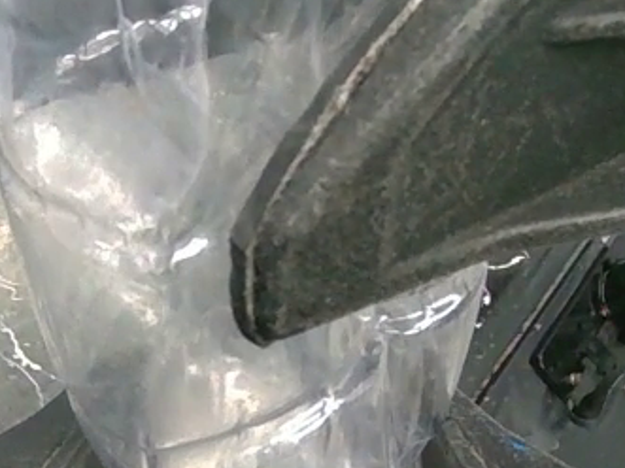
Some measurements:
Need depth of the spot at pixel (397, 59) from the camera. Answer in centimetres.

6.9

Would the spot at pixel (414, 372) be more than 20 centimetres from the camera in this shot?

no

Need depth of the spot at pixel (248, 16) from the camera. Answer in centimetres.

8.5

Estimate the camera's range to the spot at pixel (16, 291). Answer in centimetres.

43.2

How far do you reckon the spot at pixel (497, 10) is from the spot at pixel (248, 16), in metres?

0.027

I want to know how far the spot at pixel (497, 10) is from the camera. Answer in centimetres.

7.1

